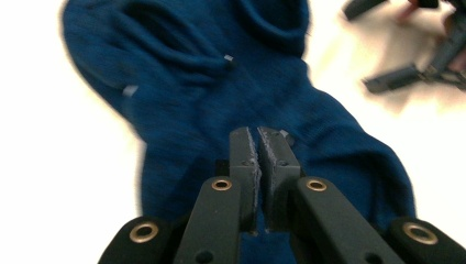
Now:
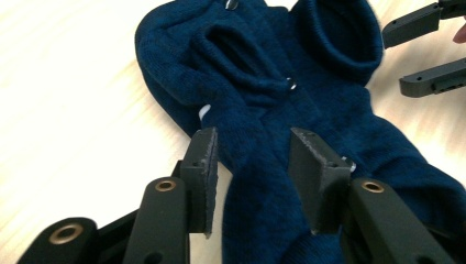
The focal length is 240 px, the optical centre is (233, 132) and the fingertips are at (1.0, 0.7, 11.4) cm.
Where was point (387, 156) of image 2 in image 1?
[324, 128]
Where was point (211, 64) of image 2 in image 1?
[134, 41]
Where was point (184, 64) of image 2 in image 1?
[105, 42]
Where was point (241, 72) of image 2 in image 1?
[169, 49]
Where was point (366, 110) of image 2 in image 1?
[304, 83]
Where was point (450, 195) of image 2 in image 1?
[381, 159]
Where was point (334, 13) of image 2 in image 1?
out of view
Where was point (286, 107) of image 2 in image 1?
[224, 85]
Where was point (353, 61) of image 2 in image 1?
[287, 34]
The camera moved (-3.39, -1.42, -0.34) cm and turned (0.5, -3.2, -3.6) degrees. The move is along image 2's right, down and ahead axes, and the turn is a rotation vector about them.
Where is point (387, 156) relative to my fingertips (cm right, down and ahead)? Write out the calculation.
Match in image 1: (324, 128)
Lens distortion: small
Corrected for the turn = (324, 128) rotated by (-0.5, 3.2, 3.6) degrees = (340, 136)
Disparity in x = 340 - 387 = -47 px
Pixels from centre = 340 - 233 = 107 px
Depth = (focal length × move right - pixels from centre × move ahead) / disparity = (240 × (-3.39) - 107 × (-0.34)) / (-47) = (-813.6 - (-36.38)) / (-47) = -777.22 / (-47) = 16.5 cm
Right of the camera ≈ 10.7 cm
Down from the camera ≈ 1.7 cm
Offset = (right, down, depth) - fingertips = (10.7, 1.7, 16.5) - (1.0, 0.7, 11.4) = (9.7, 1.0, 5.1) cm
Between the fingers? no
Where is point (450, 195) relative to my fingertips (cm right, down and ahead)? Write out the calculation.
Match in image 1: (381, 159)
Lens distortion: small
Corrected for the turn = (381, 159) rotated by (-0.5, 3.2, 3.6) degrees = (398, 172)
Disparity in x = 398 - 450 = -52 px
Pixels from centre = 398 - 233 = 165 px
Depth = (focal length × move right - pixels from centre × move ahead) / disparity = (240 × (-3.39) - 165 × (-0.34)) / (-52) = (-813.6 - (-56.1)) / (-52) = -757.5 / (-52) = 14.6 cm
Right of the camera ≈ 13.4 cm
Down from the camera ≈ 3.9 cm
Offset = (right, down, depth) - fingertips = (13.4, 3.9, 14.6) - (1.0, 0.7, 11.4) = (12.4, 3.2, 3.2) cm
Between the fingers? no
